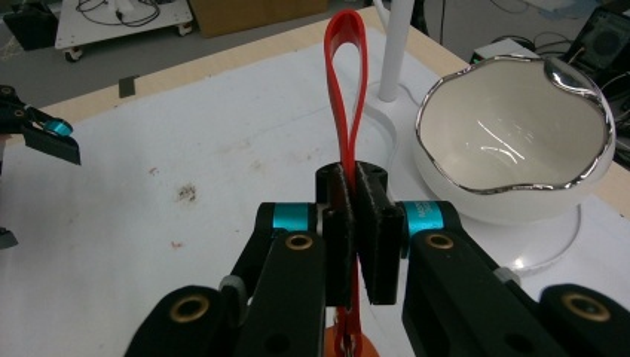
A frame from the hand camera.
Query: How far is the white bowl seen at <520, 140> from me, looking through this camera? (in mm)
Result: about 281 mm
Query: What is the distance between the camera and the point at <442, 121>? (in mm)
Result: about 291 mm
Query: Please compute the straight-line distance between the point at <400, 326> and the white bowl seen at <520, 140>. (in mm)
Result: about 190 mm
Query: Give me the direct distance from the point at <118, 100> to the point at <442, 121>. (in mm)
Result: about 420 mm
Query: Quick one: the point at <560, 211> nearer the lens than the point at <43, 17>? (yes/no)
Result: yes
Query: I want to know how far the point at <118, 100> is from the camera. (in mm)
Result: about 444 mm
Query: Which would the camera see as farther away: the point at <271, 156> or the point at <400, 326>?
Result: the point at <271, 156>
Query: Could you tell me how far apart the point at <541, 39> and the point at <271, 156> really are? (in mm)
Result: about 1918 mm
